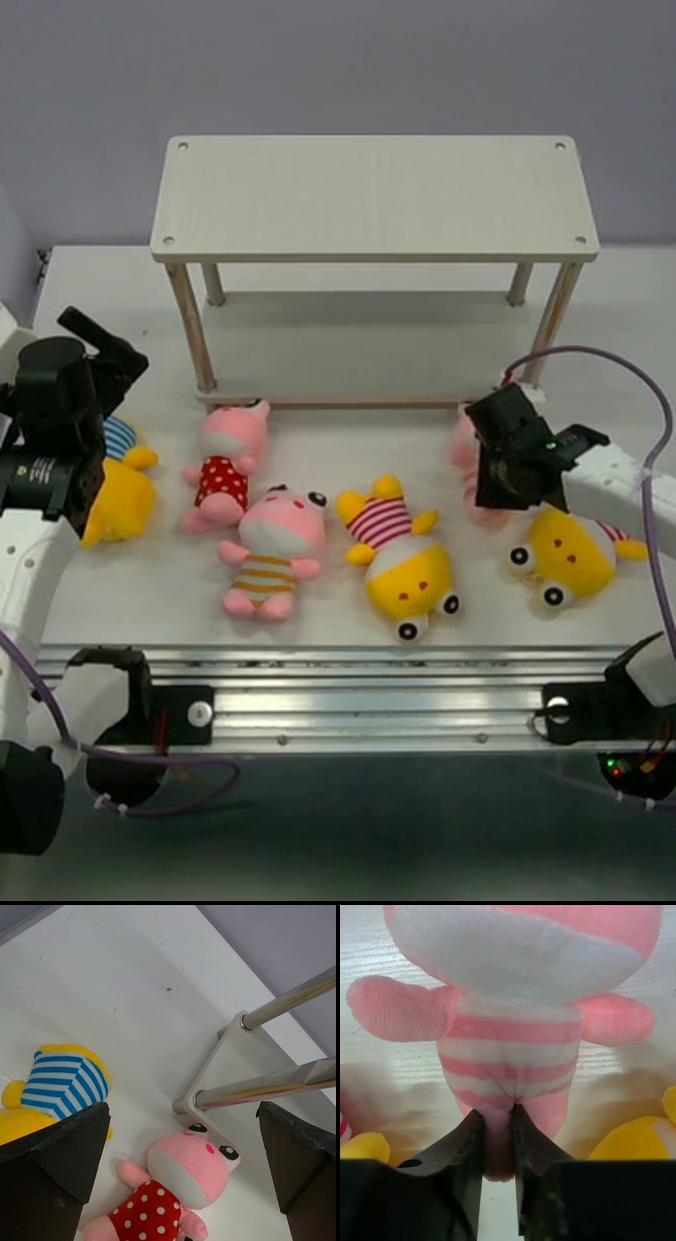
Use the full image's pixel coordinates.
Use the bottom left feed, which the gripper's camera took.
Input: To center the gripper on the red dotted shirt seen at (148, 1213), go left or right? Answer in a sentence.
Output: I'm going with left.
Input: To center the gripper on the blue-striped shirt seen at (63, 1080), go left or right? Answer in a sentence.
Output: I'm going with left.
Input: Tool tip moves 10 centimeters along its heading. Still short of the blue-striped shirt seen at (63, 1080) afterwards?
Output: no
